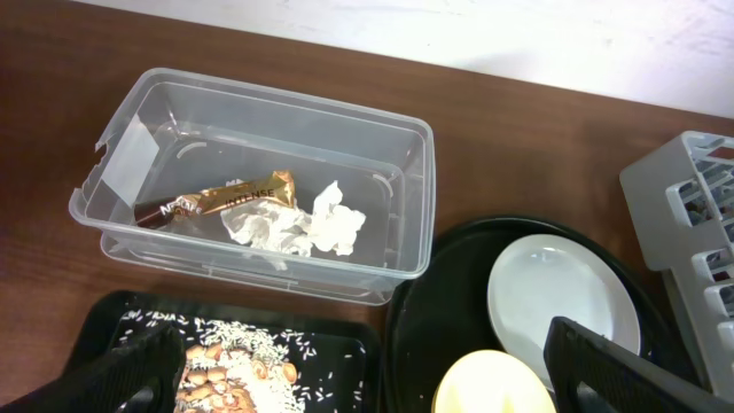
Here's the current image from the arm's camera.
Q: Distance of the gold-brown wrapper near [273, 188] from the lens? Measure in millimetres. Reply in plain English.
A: The gold-brown wrapper near [273, 188] sits about 405 mm away.
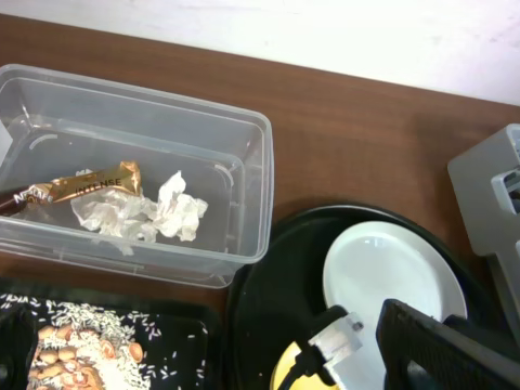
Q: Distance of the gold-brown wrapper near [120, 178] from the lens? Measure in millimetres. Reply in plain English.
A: The gold-brown wrapper near [120, 178] sits about 405 mm away.
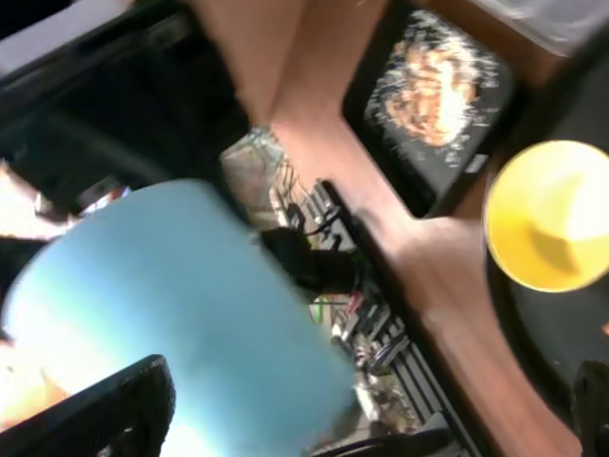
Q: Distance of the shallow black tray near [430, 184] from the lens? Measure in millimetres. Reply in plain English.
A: The shallow black tray near [430, 184] sits about 510 mm away.
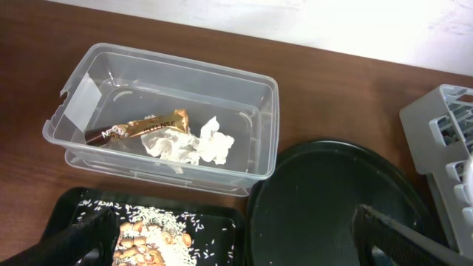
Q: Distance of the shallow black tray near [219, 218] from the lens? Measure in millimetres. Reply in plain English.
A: The shallow black tray near [219, 218] sits about 394 mm away.
